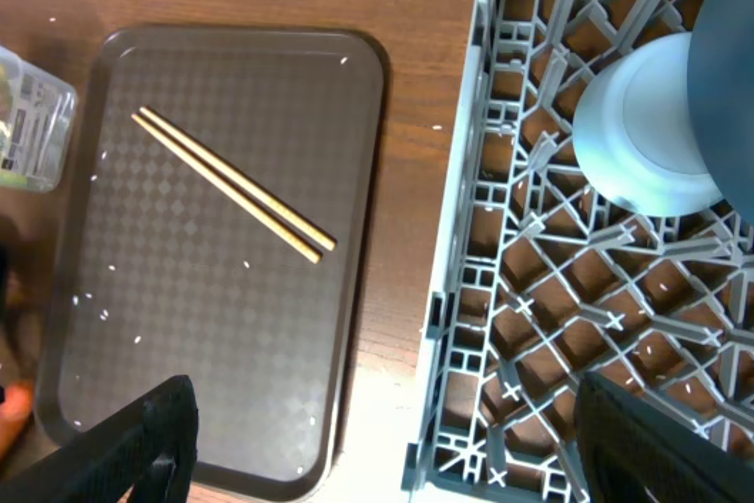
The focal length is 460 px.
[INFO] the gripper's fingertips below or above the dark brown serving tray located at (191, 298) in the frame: below
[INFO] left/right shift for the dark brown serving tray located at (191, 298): left: 18.4 centimetres
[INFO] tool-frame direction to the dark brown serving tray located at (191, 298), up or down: down
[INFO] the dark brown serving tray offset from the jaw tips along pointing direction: 29.3 centimetres
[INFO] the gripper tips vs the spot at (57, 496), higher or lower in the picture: higher
